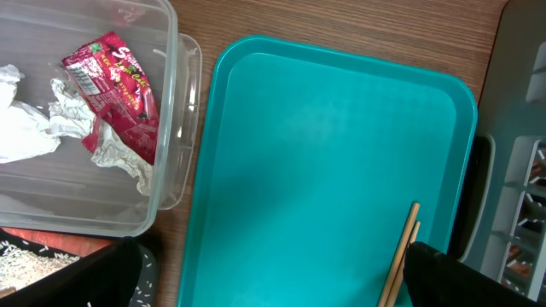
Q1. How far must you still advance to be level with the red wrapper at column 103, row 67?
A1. Around 8.2 in forward.

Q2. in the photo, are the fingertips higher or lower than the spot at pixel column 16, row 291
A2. The fingertips are higher in the photo.

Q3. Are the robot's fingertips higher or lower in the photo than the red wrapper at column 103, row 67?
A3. The robot's fingertips are lower in the photo.

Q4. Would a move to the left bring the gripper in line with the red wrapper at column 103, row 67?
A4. yes

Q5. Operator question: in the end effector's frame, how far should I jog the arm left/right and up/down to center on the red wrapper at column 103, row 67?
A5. The gripper should go 6.6 in left and 1.2 in up.

